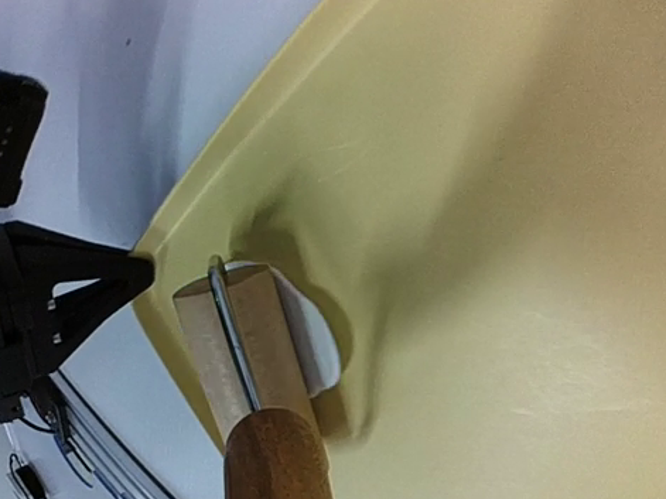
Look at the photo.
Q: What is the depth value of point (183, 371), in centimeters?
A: About 24.8 cm
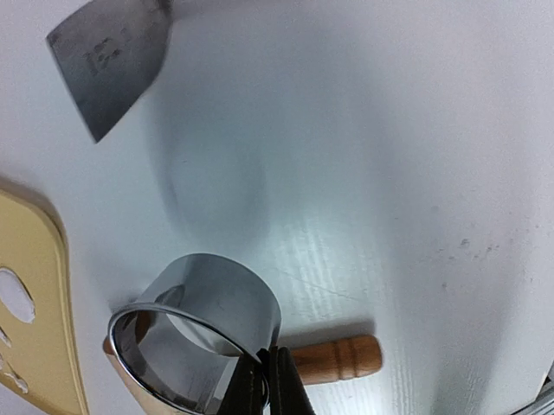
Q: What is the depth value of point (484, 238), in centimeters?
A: About 16.5 cm
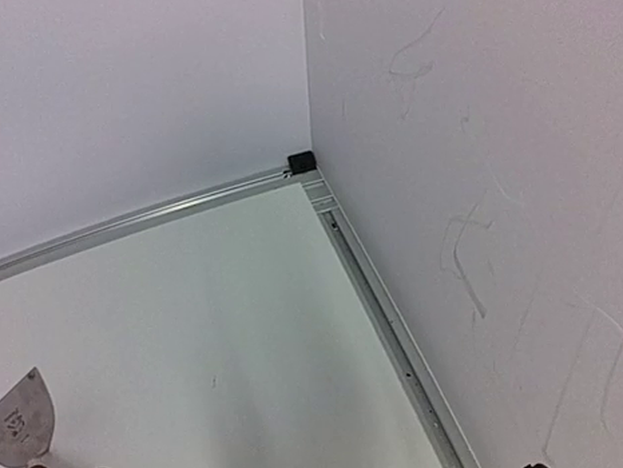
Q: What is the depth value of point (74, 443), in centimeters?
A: About 31.4 cm
